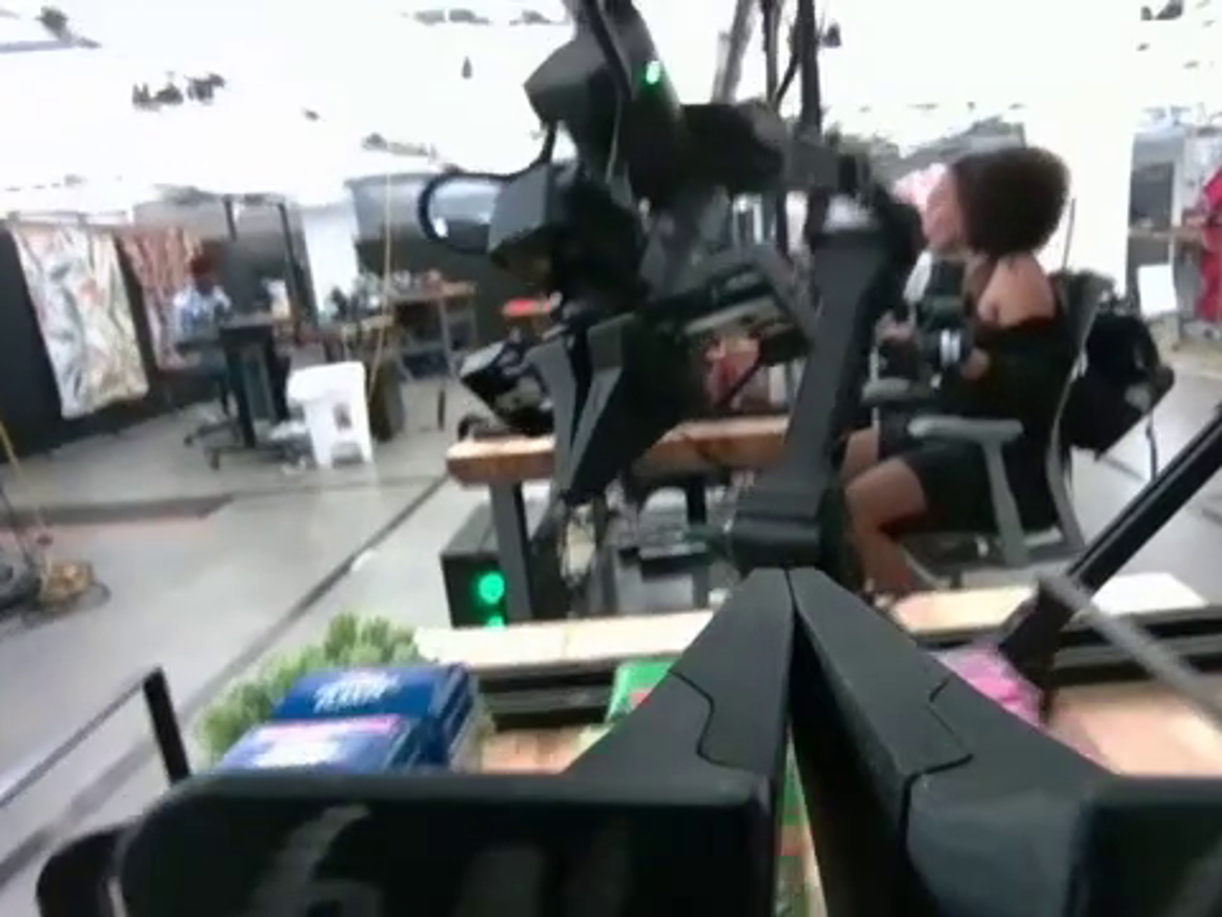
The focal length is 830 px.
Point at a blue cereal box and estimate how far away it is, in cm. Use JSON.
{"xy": [370, 742], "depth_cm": 30.6}
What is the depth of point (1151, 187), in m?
4.346
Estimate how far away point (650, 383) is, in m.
0.366
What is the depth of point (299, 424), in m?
4.945
